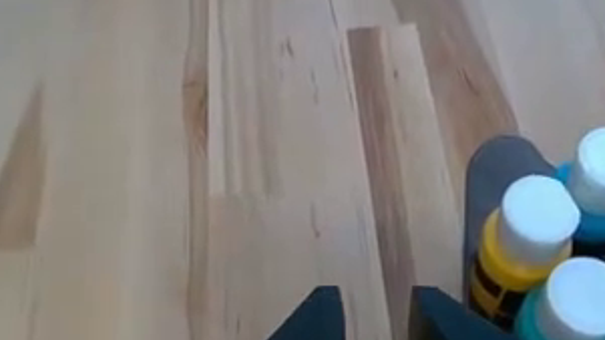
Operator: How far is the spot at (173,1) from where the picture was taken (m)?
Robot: 0.441 meters
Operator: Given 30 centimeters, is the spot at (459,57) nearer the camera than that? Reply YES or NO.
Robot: NO
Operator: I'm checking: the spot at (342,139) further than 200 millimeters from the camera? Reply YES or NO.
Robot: YES
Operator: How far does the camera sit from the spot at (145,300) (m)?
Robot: 0.326 meters
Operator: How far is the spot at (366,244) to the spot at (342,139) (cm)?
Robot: 6.7 centimeters
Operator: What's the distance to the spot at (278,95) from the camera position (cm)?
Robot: 39.1 centimeters
